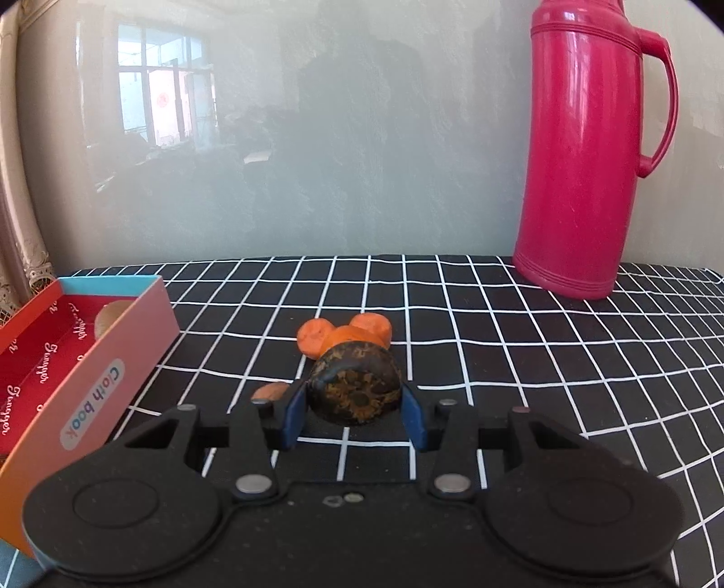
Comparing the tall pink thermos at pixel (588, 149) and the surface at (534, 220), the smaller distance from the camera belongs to the tall pink thermos at pixel (588, 149).
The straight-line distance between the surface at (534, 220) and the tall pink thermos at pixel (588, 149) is 10.3 centimetres.
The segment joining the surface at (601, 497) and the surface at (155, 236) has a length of 55.4 centimetres.
